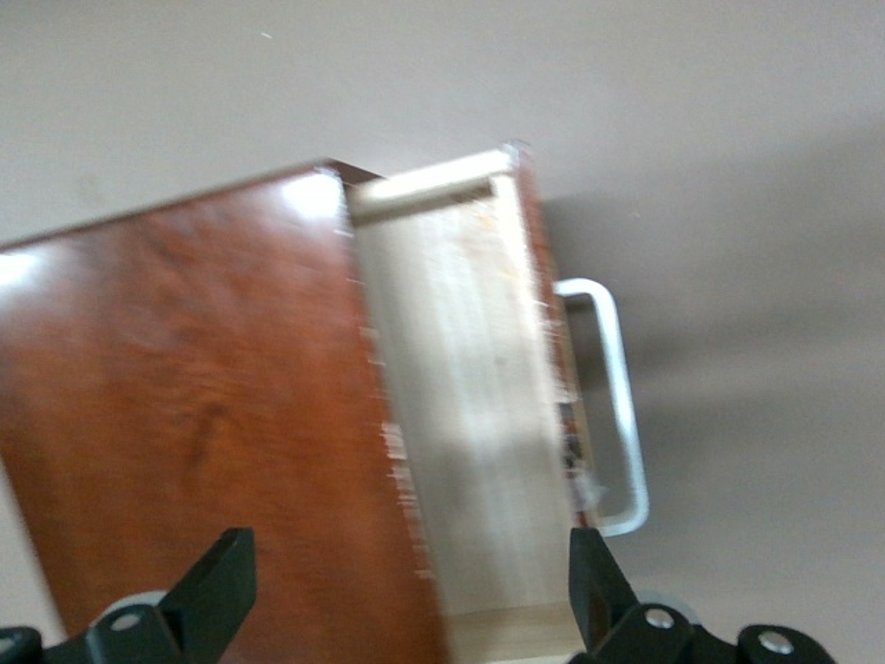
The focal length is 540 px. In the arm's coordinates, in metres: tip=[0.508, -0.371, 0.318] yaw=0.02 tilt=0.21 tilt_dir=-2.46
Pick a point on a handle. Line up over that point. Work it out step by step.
Handle: pixel (625, 522)
Spot straight below the gripper: (477, 376)
Gap right in the image ≈ 0.120 m
Gap up in the image ≈ -0.177 m
Image right, in the arm's axes = (cos(yaw), sin(yaw)) = (cos(0.02), sin(0.02)) = (1.000, 0.020)
Image up, in the arm's axes = (-sin(yaw), cos(yaw)) = (-0.020, 1.000)
Move = gap right · image right + gap up · image up = 0.120 · (1.000, 0.020) + (-0.177) · (-0.020, 1.000) = (0.124, -0.175) m
Target = tip + move = (0.508, -0.371) + (0.124, -0.175) = (0.632, -0.546) m
Length of the move = √(0.124² + (-0.175)²) = 0.214 m
Lined up to begin with (within 0.02 m)? 0.214 ≥ 0.02, so no
